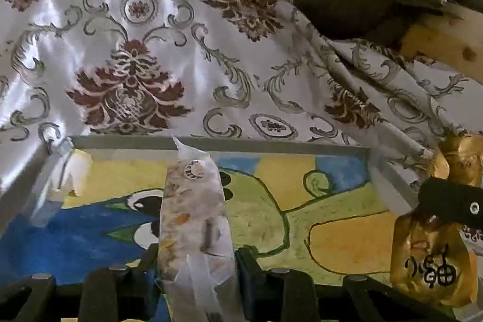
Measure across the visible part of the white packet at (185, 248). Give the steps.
Real size ≈ 2.8 cm
Endpoints: (158, 253), (231, 240)
Size in the image = √((231 - 158)² + (253 - 240)²) = 74 px
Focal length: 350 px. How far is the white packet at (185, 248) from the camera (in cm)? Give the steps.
Depth = focal length × real size / size in the image = 350 × 2.8 / 74 = 13.2 cm
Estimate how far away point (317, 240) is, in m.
0.297
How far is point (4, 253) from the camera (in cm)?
20.6
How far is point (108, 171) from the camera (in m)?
0.354
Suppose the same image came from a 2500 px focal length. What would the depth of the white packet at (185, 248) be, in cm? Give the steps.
Depth = focal length × real size / size in the image = 2500 × 2.8 / 74 = 94.6 cm
